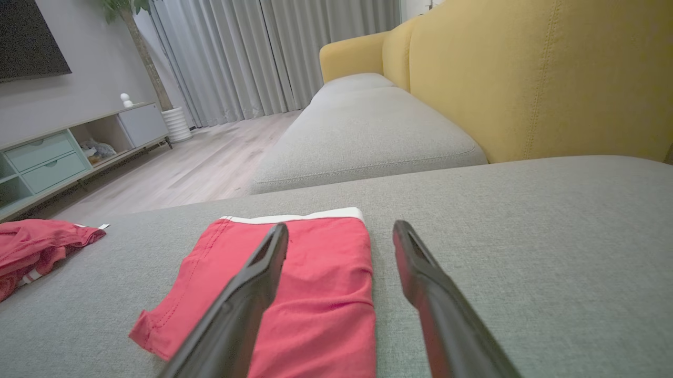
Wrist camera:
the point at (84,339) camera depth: 0.22 m
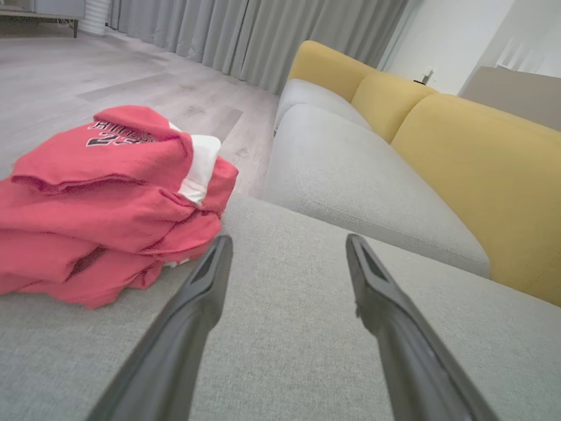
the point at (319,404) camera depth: 0.20 m
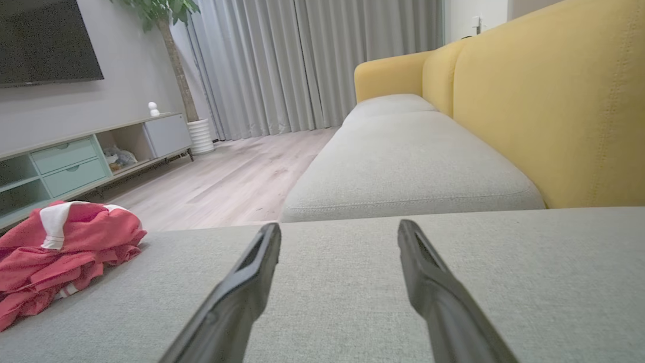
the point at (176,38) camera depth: 3.63 m
